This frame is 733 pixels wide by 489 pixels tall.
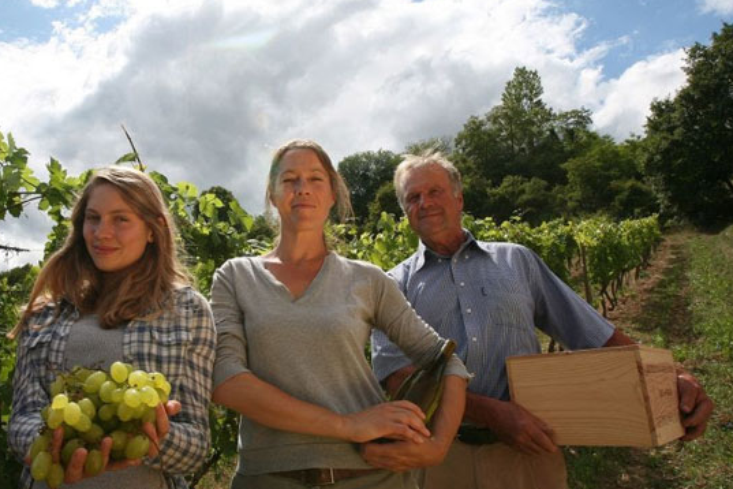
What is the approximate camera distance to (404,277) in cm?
320

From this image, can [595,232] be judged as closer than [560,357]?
No

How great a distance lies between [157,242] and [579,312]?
193cm

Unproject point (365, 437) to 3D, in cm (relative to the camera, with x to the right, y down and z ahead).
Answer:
(-1, 58, 195)

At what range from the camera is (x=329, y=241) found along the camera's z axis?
103 inches

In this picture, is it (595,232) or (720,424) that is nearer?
(720,424)

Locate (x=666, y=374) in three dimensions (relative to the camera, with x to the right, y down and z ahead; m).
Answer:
(1.12, 0.49, 2.62)

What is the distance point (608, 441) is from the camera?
95.7 inches

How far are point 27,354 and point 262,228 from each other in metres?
2.79

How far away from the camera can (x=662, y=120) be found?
50.8 metres

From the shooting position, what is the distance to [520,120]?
7412 cm

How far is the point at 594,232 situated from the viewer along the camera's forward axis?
56.0 feet

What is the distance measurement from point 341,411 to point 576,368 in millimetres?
924

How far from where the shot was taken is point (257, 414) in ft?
6.34

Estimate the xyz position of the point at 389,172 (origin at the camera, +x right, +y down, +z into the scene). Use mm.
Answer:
(2525, -8607, 77729)

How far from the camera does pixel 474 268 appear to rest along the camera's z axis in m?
3.01

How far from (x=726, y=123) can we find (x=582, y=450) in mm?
46754

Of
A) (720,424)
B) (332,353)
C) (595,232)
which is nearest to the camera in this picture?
(332,353)

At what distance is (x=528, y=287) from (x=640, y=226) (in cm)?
2772

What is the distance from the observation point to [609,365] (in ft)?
7.88

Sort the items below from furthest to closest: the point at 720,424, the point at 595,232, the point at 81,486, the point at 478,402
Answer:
the point at 595,232 > the point at 720,424 > the point at 478,402 > the point at 81,486

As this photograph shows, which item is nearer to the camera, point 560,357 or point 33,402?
point 33,402

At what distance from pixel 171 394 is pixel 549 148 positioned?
7569 cm
